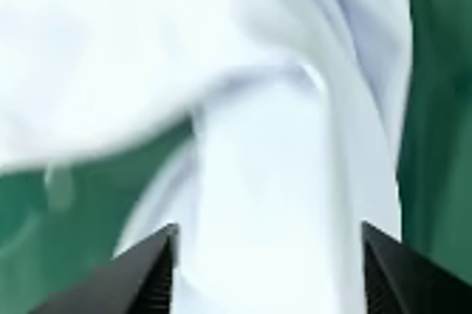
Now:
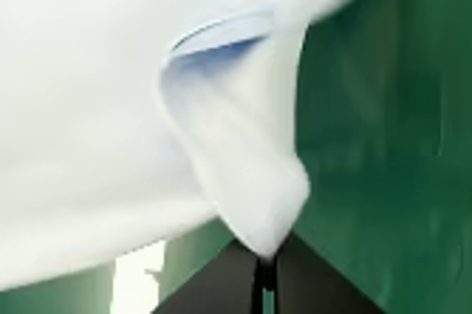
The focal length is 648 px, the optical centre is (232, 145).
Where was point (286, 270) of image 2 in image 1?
on the gripper
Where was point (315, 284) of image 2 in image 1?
on the gripper
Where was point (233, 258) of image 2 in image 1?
on the gripper
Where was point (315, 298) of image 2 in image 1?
on the gripper
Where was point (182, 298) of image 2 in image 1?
on the gripper
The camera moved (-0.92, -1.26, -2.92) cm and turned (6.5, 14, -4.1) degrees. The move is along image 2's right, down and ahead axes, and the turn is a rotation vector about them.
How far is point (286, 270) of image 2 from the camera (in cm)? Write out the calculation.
Match in image 1: it moves with the camera, so can't triangulate
Estimated depth ≈ 13.9 cm
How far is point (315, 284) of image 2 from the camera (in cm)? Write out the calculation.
Match in image 1: it moves with the camera, so can't triangulate
Estimated depth ≈ 13.0 cm
